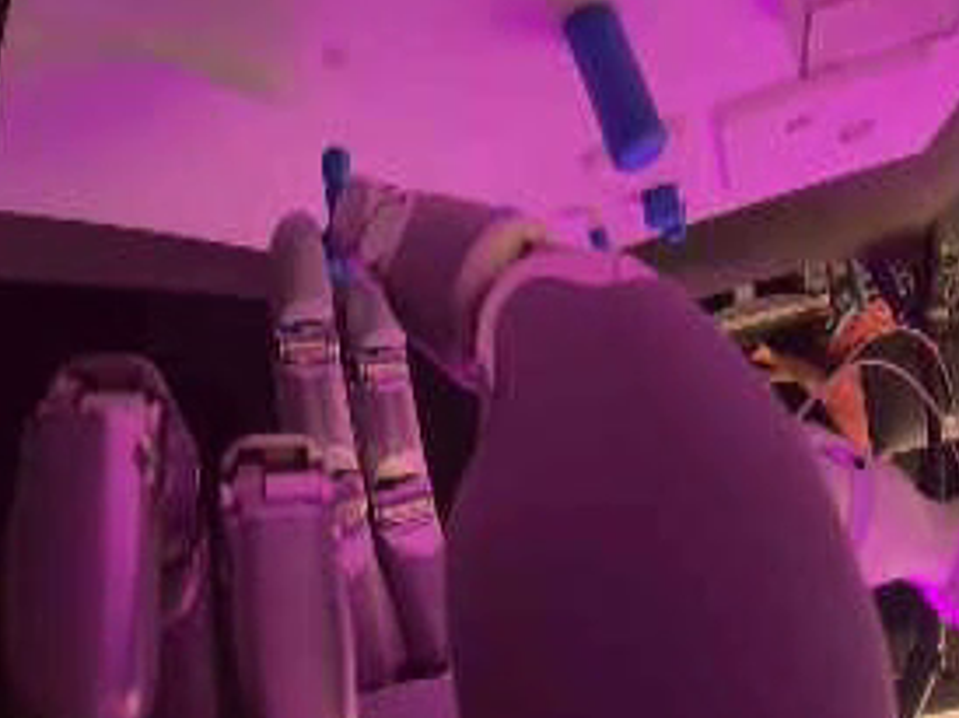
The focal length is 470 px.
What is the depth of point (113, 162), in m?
0.127
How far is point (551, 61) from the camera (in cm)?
14.5
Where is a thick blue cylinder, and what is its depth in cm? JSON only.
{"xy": [628, 117], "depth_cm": 10.9}
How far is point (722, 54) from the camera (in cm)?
15.0
